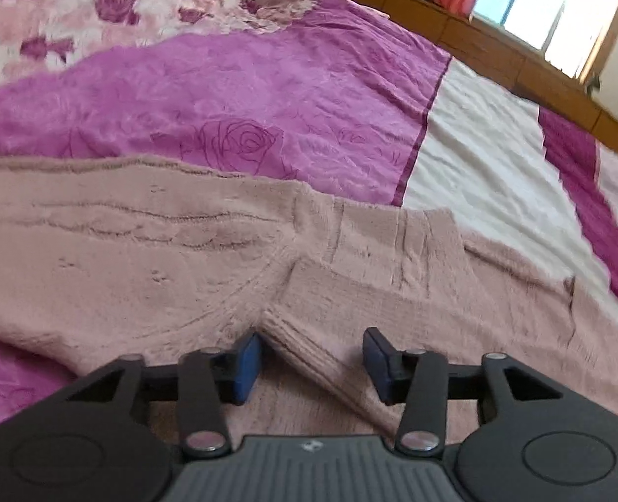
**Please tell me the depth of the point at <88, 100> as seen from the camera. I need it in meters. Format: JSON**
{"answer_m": 0.284}

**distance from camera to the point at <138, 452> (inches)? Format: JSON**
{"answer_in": 2.1}

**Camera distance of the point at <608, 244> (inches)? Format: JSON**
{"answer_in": 17.2}

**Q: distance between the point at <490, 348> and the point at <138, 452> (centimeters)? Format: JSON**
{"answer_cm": 18.9}

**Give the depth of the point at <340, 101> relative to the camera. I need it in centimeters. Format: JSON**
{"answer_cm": 47.8}

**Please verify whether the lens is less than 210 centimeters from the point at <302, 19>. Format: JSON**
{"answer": true}

